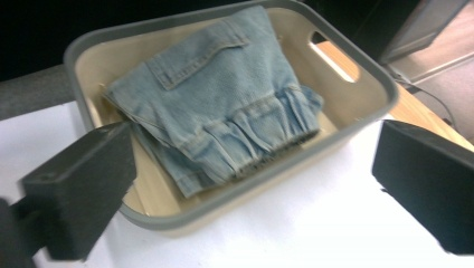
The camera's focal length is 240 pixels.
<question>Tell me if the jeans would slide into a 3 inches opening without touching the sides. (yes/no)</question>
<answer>No.</answer>
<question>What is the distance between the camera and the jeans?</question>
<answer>Estimated at 8.9 inches.</answer>
